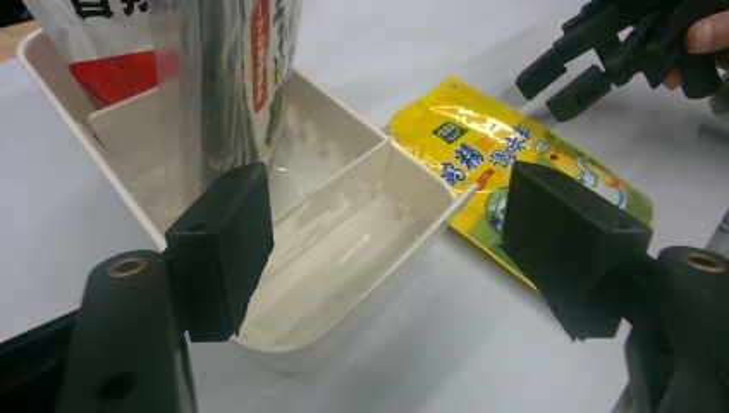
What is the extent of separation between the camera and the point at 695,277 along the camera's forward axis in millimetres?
65

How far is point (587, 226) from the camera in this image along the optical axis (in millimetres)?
77

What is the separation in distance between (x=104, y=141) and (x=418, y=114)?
0.225 m

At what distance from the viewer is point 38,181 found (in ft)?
0.842

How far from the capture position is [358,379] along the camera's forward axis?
0.200 meters

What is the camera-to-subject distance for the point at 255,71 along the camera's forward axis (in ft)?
0.460

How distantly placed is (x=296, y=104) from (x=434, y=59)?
0.177 meters

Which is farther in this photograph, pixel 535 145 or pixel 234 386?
pixel 535 145

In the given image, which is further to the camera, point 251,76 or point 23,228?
point 23,228

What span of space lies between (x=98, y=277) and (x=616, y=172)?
36.1 centimetres

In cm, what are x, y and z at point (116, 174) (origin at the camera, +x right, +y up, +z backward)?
(-10.5, 1.4, -15.7)

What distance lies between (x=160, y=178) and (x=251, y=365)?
147 millimetres

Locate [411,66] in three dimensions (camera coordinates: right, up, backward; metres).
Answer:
(0.048, 0.141, -0.374)

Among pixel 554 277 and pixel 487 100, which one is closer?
pixel 554 277

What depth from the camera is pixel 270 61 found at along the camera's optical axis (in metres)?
0.147

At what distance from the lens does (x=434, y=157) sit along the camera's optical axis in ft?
0.928

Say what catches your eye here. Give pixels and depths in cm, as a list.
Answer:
- bin (344, 233): 24.8 cm

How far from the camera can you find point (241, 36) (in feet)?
0.416
